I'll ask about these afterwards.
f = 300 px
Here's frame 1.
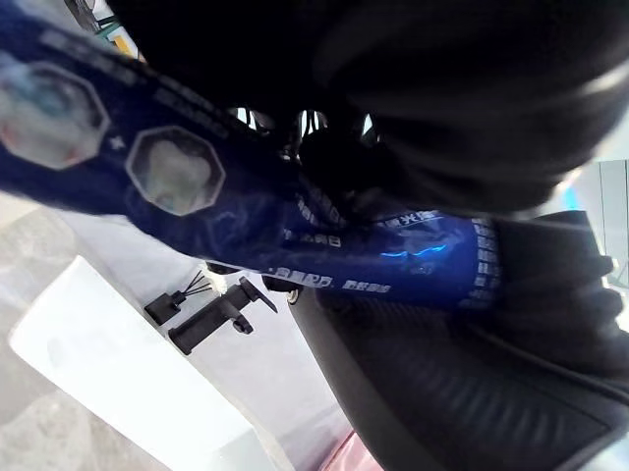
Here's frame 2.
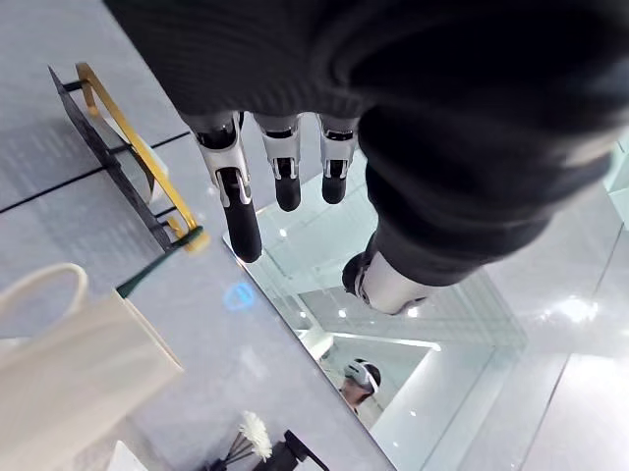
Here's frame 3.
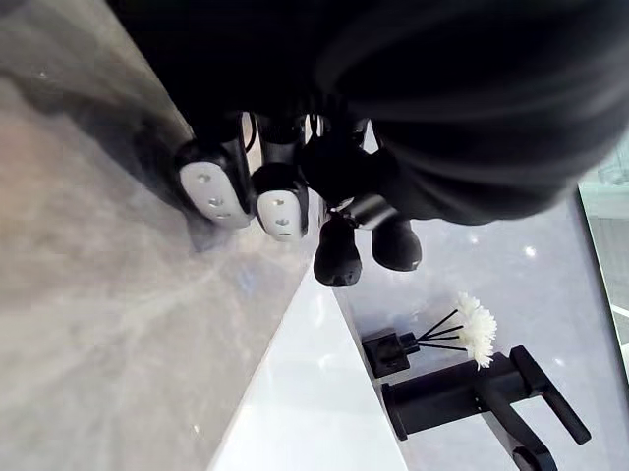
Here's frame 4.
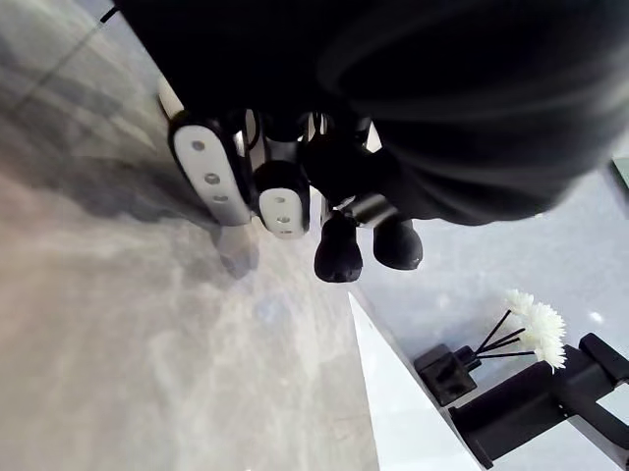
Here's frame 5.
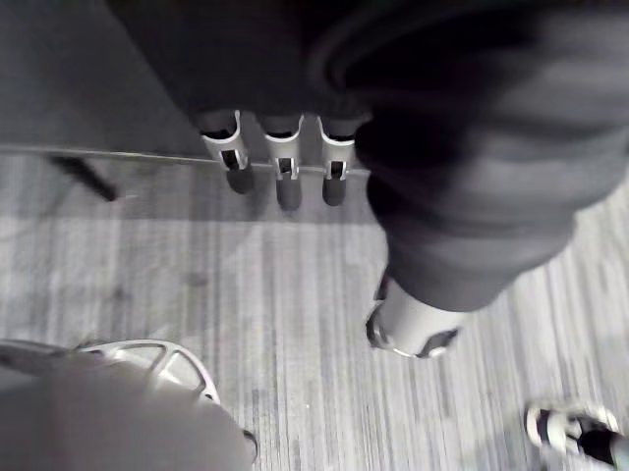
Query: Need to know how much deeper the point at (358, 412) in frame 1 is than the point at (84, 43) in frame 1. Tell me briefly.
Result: About 3.5 centimetres.
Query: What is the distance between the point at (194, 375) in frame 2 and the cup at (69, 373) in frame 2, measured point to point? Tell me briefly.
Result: Estimated: 37.7 centimetres.
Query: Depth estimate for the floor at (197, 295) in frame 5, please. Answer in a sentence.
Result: That's 55.1 centimetres.
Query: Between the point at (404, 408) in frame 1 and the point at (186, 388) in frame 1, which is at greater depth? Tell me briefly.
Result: Farther: the point at (186, 388) in frame 1
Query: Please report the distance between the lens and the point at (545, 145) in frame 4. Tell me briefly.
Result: Roughly 4.3 centimetres from the viewpoint.
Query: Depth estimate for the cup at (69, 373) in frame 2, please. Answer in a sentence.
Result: It's roughly 15.5 centimetres from the lens.
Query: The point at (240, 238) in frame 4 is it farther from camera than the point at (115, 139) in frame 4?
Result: Yes.
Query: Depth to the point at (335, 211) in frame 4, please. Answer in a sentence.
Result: It's about 9.1 centimetres away.
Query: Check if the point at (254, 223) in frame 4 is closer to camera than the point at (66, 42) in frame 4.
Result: No.
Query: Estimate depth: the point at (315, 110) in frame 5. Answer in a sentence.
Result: It's 7.5 centimetres away.
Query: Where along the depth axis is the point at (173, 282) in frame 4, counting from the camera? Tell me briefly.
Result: Maybe 5.3 centimetres.
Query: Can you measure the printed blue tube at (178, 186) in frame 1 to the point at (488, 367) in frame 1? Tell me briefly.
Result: About 8.3 centimetres.
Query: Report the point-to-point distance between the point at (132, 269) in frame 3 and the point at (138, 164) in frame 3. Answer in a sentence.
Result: I'd say 2.4 centimetres.
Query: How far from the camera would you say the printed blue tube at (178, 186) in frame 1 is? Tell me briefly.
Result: Estimated at 5.9 centimetres.
